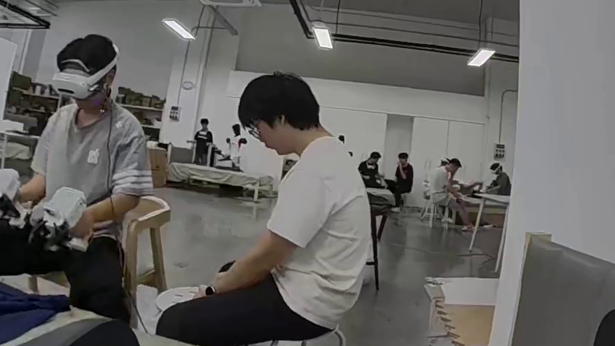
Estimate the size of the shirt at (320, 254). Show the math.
Actual span ≈ 54.0 cm
Edge pixels: (314, 140), (324, 327)
Span in the image = √((324 − 314)² + (327 − 140)²) = 187 px
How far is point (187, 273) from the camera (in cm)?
279.7
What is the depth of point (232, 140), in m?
8.583
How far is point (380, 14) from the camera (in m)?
9.750
